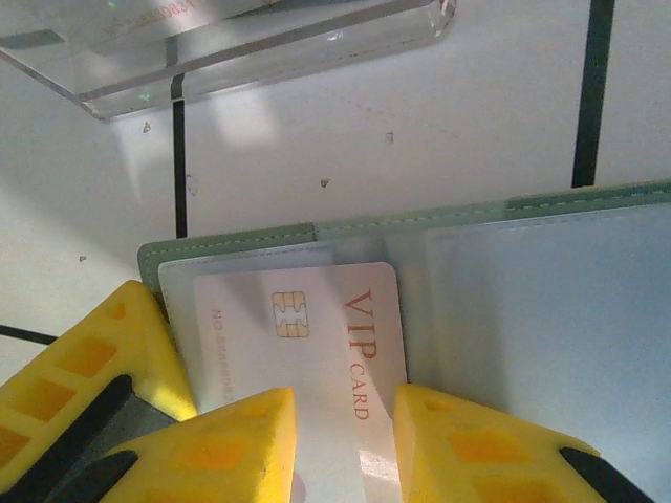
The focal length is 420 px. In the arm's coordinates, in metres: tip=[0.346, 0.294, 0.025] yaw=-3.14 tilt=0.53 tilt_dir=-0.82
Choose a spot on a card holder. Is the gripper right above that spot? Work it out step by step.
Card holder: pixel (537, 298)
Where the gripper would land: (352, 398)
Gap right in the image ≈ 0.039 m
Gap up in the image ≈ 0.026 m
Image right, in the arm's axes = (cos(yaw), sin(yaw)) = (cos(-3.14), sin(-3.14)) = (-1.000, -0.002)
Image up, in the arm's axes = (-sin(yaw), cos(yaw)) = (0.002, -1.000)
Move = gap right · image right + gap up · image up = 0.039 · (-1.000, -0.002) + 0.026 · (0.002, -1.000) = (-0.039, -0.026) m
Goal = tip + move = (0.346, 0.294) + (-0.039, -0.026) = (0.307, 0.268) m
Distance to move = √((-0.039)² + (-0.026)²) = 0.047 m
Lined up (within 0.02 m)? 0.047 ≥ 0.02, so no
